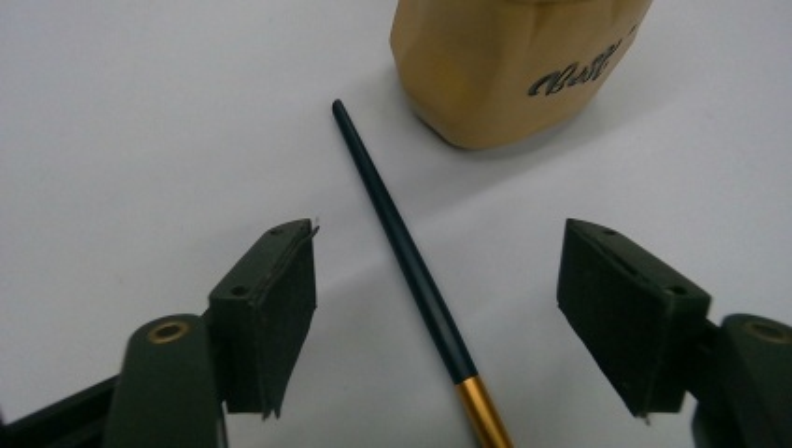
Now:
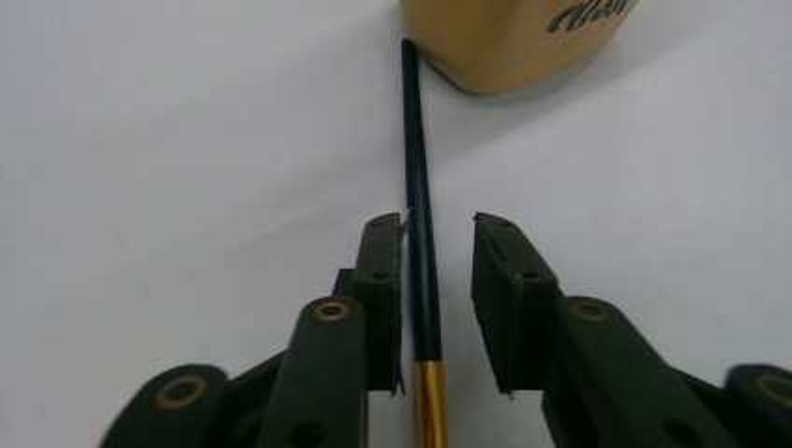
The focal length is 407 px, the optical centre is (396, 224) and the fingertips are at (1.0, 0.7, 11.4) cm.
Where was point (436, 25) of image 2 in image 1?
[427, 86]
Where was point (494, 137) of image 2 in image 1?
[480, 189]
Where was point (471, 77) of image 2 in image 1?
[461, 132]
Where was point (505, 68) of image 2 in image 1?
[490, 126]
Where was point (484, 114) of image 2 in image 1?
[471, 168]
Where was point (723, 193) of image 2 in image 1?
[703, 245]
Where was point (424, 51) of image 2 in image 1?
[417, 108]
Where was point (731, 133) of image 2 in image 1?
[707, 189]
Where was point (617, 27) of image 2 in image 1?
[595, 91]
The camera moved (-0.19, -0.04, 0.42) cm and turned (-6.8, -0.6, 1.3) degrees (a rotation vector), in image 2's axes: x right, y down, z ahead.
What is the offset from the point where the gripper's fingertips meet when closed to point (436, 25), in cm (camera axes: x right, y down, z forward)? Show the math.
Match in image 1: (427, 86)
Lens distortion: small
With the camera's turn undone = (427, 86) rotated by (6.8, 0.6, -1.3) degrees = (429, 29)
Parallax in x = 429 - 436 = -7 px, too small to triangulate
Depth by eye: about 12.2 cm
Right of the camera = (x - centre x) * depth / focal length = (436 - 396) * 12.2 / 407 = 1.2 cm
Down from the camera = (y - centre y) * depth / focal length = (25 - 224) * 12.2 / 407 = -6.0 cm
Offset = (right, down, depth) - fingertips = (1.2, -6.0, 12.2) - (1.0, 0.7, 11.4) = (0.2, -6.7, 0.8) cm
Between the fingers? no
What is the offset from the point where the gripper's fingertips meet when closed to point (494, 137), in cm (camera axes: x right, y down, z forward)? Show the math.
Match in image 1: (480, 189)
Lens distortion: small
With the camera's turn undone = (480, 189) rotated by (6.8, 0.6, -1.3) degrees = (485, 137)
Parallax in x = 485 - 494 = -9 px, too small to triangulate
Depth by eye: about 13.6 cm
Right of the camera = (x - centre x) * depth / focal length = (494 - 396) * 13.6 / 407 = 3.3 cm
Down from the camera = (y - centre y) * depth / focal length = (137 - 224) * 13.6 / 407 = -2.9 cm
Offset = (right, down, depth) - fingertips = (3.3, -2.9, 13.6) - (1.0, 0.7, 11.4) = (2.3, -3.6, 2.2) cm
Between the fingers? no
